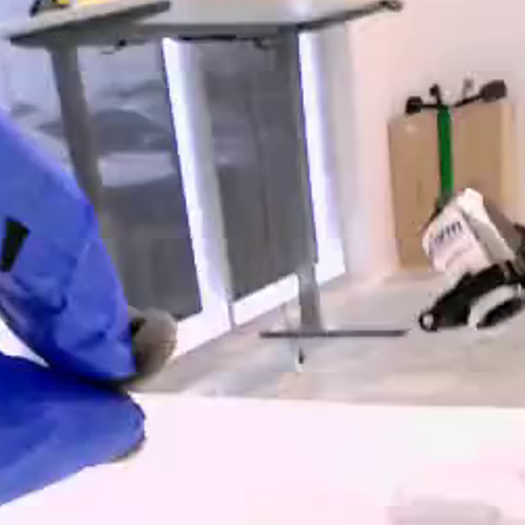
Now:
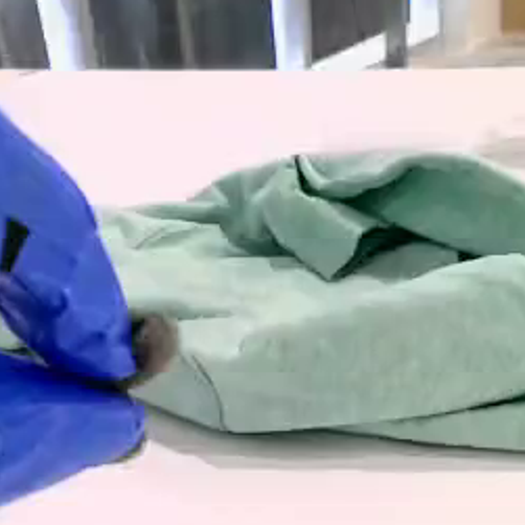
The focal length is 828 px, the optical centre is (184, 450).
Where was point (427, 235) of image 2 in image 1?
out of view
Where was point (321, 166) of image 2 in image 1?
out of view
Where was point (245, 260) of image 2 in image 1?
out of view
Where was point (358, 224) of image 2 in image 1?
out of view
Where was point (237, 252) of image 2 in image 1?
out of view
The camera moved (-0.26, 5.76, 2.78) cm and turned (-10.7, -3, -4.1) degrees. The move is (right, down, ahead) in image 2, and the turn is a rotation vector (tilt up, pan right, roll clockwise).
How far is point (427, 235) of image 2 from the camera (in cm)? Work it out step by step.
Same point in image 1: out of view, so can't triangulate
Depth ≈ 15.9 cm
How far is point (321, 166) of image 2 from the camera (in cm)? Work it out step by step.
Same point in image 1: out of view, so can't triangulate
Depth ≈ 16.7 cm
